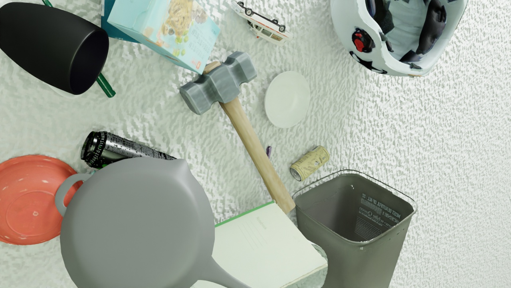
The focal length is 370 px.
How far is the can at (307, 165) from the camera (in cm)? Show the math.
Endpoints: (292, 176), (326, 149)
Real span ~ 8.8 cm
Span in the image = sqrt((326 - 292)**2 + (176 - 149)**2) = 43 px
Depth = focal length * real span / span in the image = 370 * 8.8 / 43 = 75.7 cm
